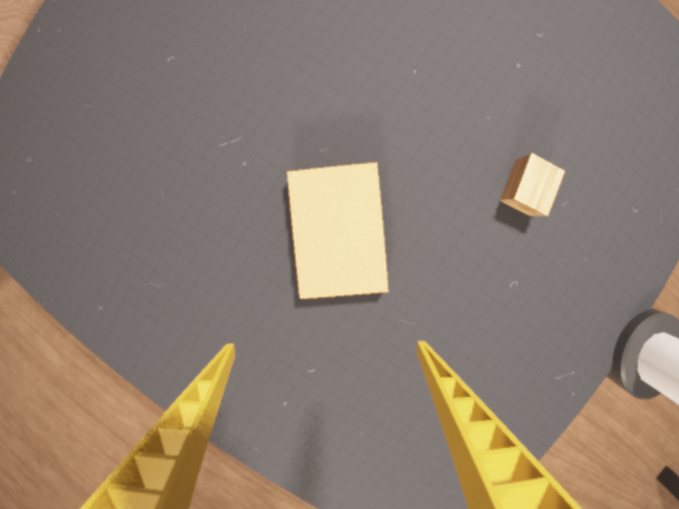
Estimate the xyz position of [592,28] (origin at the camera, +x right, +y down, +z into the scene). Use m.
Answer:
(0.246, -0.223, 0.328)

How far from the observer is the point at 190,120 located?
0.36 meters

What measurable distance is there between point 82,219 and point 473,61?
39.9 centimetres

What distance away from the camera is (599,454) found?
105.6 centimetres

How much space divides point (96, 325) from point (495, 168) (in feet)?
1.34

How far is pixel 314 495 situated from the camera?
0.39 meters

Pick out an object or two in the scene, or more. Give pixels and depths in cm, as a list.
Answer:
- box (338, 231): 33.1 cm
- block (532, 185): 30.9 cm

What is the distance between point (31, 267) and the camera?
1.261ft

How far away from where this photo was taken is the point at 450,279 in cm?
35.9

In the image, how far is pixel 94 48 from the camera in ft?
1.18

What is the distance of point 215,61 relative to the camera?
0.35 m

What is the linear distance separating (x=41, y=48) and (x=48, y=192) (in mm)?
172

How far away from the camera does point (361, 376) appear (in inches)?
14.59

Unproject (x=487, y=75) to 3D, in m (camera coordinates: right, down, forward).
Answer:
(0.130, -0.159, 0.341)

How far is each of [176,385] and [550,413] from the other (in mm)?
369

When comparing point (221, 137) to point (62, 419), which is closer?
point (221, 137)
